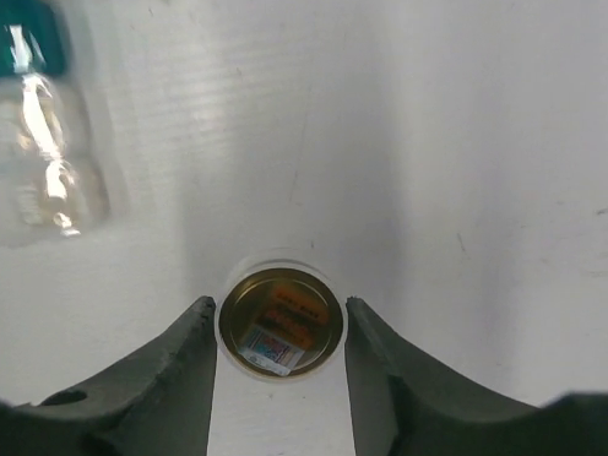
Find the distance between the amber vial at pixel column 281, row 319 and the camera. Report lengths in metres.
0.137

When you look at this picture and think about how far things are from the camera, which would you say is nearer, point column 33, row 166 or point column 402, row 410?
point column 402, row 410

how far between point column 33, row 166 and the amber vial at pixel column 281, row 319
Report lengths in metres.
0.108

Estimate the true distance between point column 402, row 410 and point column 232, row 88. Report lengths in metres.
0.149

